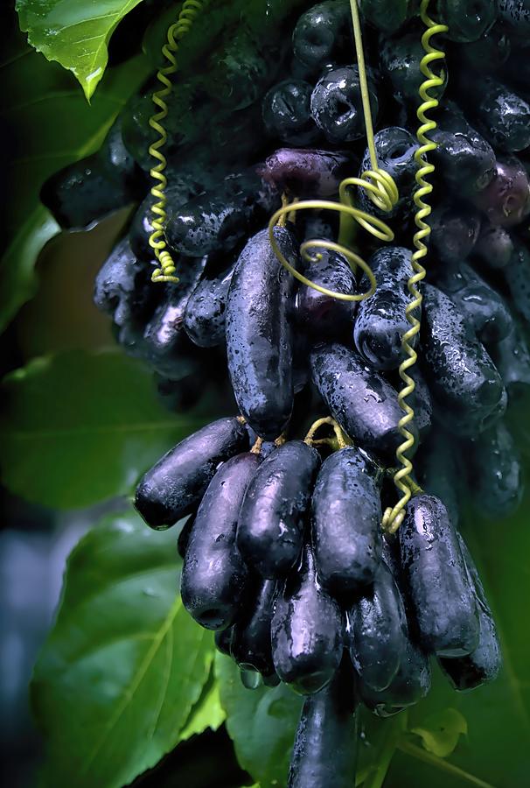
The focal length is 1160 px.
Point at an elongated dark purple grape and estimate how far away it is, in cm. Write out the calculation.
Position in the image: (261, 334)
Opposite edges: (261, 437), (263, 230)
Size in pixels = √((263 − 261)² + (437 − 230)²) = 207 px
True size ≈ 4.1 cm
Depth = focal length × true size ÷ size in pixels = 1160 × 4.1 ÷ 207 = 23.0 cm
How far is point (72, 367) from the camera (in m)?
0.334
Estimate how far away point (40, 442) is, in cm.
33.2
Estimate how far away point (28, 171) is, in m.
0.320
